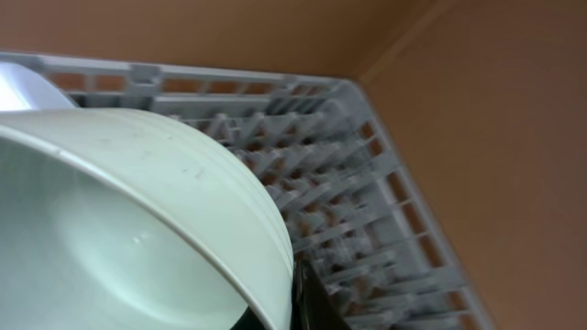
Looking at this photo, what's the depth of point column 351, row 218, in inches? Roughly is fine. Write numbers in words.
Eighteen inches.

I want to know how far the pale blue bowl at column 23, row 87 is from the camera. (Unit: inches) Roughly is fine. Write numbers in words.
Eight inches.

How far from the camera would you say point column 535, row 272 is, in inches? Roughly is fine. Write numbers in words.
Nineteen inches.

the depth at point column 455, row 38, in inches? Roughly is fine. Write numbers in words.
Twenty-one inches.

